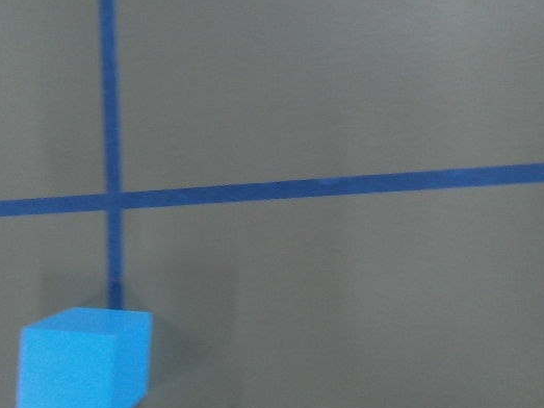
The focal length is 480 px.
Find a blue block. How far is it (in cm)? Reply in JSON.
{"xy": [84, 356], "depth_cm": 23.0}
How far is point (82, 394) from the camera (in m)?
0.23
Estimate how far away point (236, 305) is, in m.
0.28
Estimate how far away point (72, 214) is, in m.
0.29
